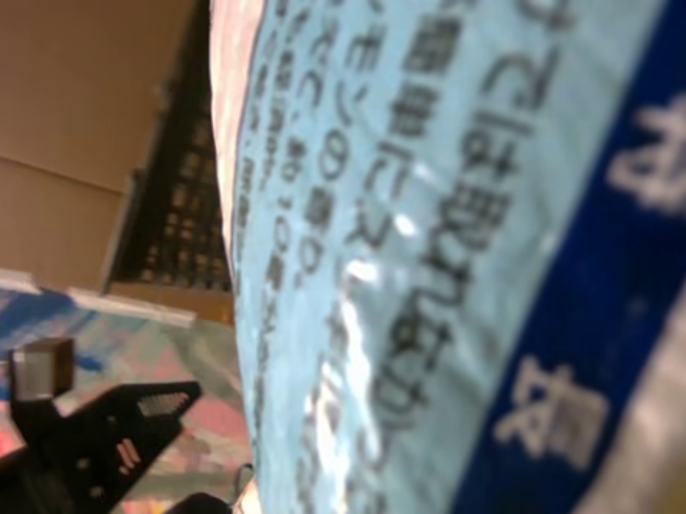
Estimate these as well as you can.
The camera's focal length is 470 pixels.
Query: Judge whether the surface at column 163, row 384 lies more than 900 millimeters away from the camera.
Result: no
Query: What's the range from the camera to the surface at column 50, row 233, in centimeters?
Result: 85.2 centimeters
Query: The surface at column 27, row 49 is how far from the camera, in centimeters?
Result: 75.5 centimeters
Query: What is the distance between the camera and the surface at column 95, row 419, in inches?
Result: 14.6 inches
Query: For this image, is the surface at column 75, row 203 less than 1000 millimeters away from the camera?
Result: yes
